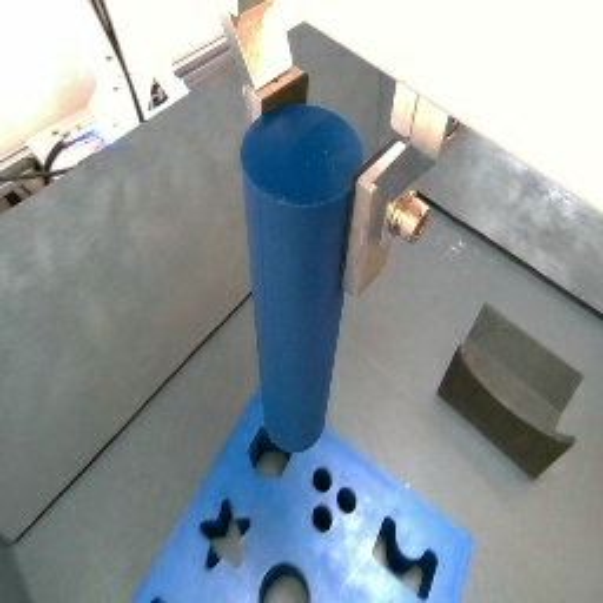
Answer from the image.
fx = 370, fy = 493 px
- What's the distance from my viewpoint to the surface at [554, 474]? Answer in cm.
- 40 cm
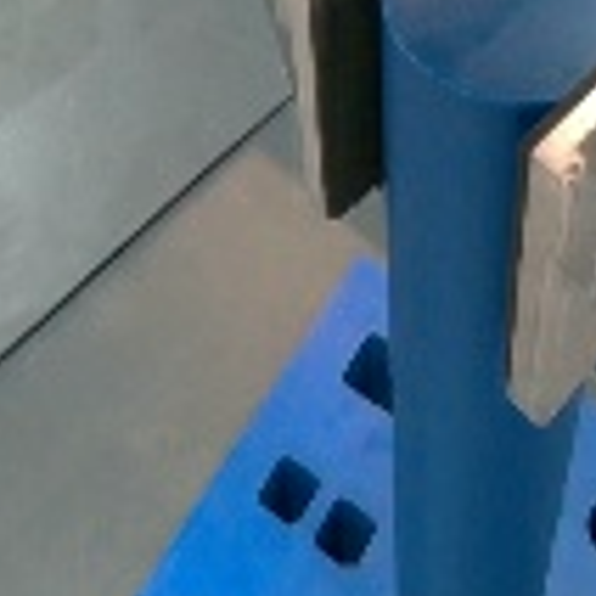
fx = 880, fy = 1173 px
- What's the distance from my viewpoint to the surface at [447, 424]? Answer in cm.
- 16 cm
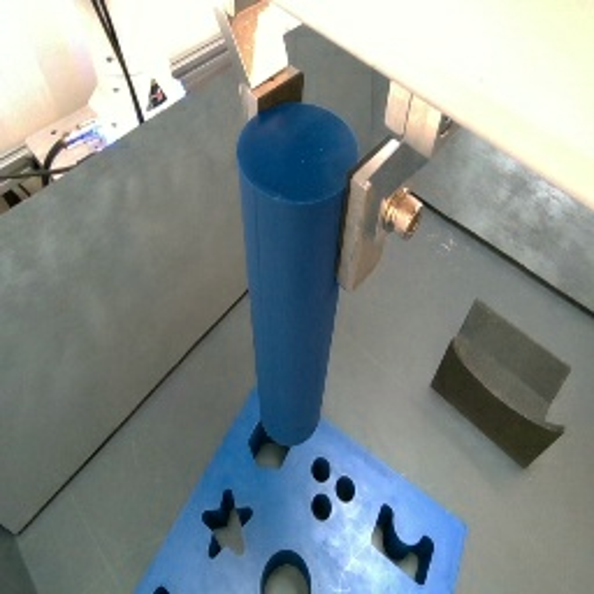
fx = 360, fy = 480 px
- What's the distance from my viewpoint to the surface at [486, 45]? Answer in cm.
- 6 cm
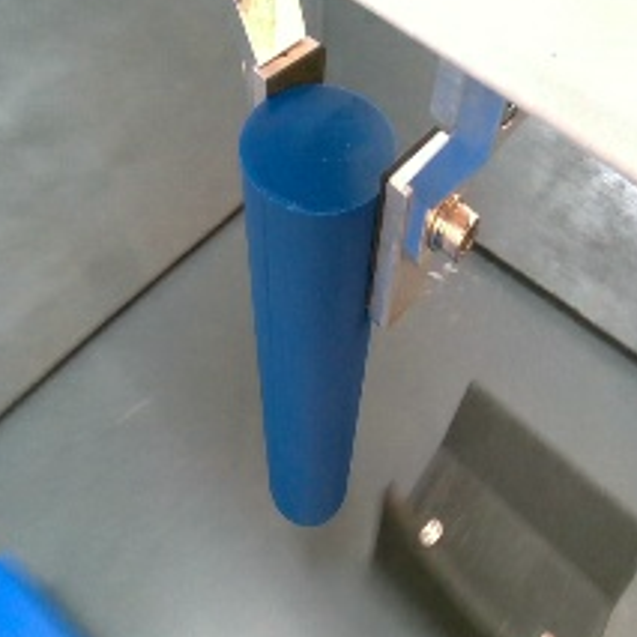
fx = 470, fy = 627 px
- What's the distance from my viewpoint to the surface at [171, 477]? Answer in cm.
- 32 cm
